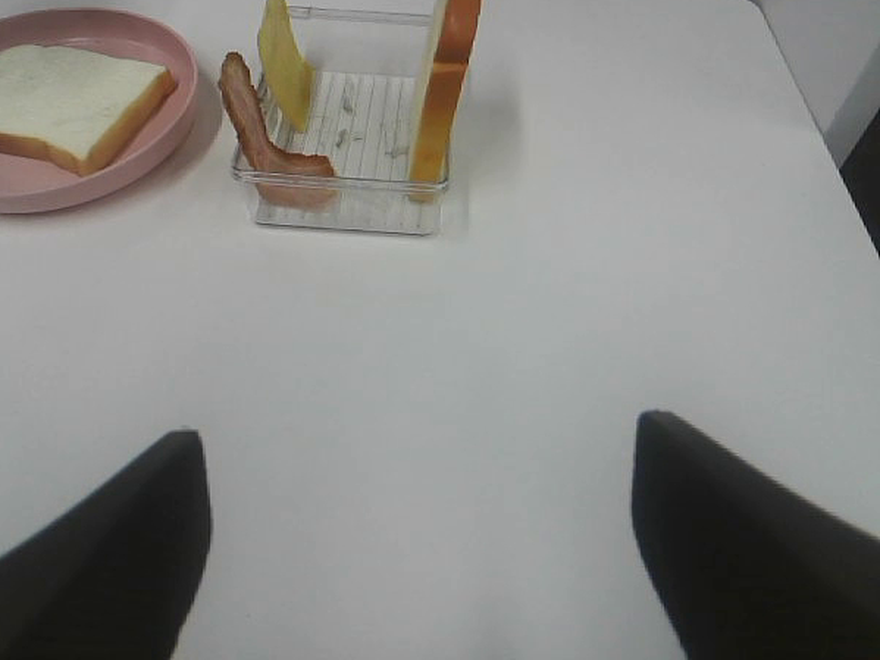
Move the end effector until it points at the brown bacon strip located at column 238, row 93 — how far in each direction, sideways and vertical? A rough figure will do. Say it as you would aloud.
nine centimetres to the left; two centimetres up

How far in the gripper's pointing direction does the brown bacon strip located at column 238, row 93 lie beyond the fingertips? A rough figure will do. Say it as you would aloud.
thirty-five centimetres

